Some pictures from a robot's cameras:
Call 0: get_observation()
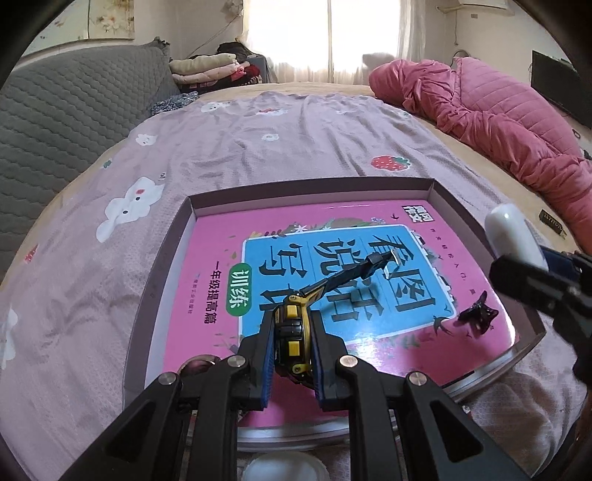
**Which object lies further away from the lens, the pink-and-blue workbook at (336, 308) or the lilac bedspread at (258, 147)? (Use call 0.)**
The lilac bedspread is deeper.

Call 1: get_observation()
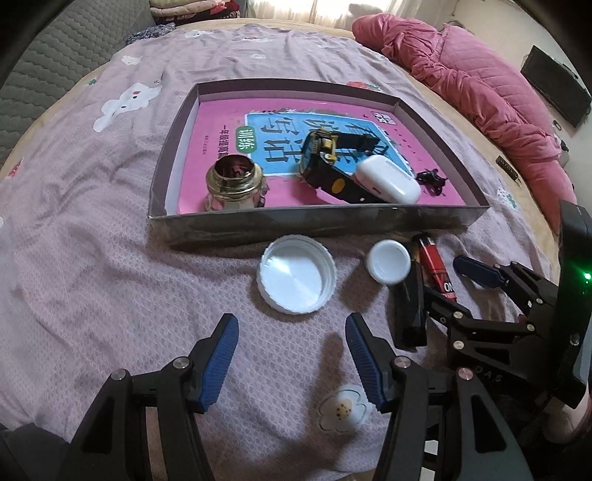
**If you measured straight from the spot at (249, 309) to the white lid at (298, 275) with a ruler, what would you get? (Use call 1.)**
It's about 4 cm.

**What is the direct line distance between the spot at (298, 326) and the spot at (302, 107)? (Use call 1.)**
That's roughly 26 cm.

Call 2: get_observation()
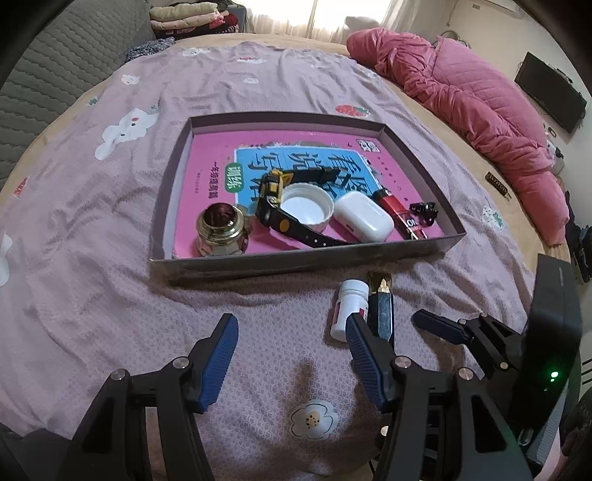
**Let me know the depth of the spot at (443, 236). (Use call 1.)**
About 18 cm.

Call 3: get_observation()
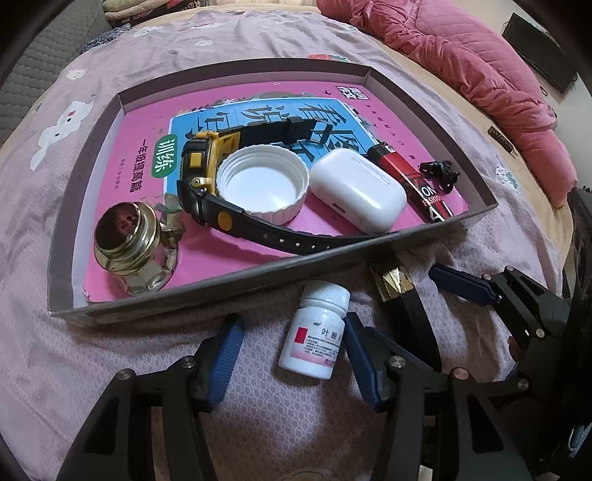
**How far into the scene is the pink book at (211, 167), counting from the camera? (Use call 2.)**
23 cm from the camera.

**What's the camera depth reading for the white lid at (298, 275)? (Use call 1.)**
Maybe 15 cm.

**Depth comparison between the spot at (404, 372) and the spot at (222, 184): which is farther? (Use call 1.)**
The spot at (222, 184).

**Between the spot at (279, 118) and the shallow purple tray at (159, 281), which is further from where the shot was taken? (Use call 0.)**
The spot at (279, 118) is the more distant one.

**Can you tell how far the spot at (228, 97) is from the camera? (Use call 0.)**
92 cm from the camera.

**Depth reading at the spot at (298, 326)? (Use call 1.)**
The spot at (298, 326) sits about 13 cm away.

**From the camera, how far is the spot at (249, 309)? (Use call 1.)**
Roughly 13 cm.

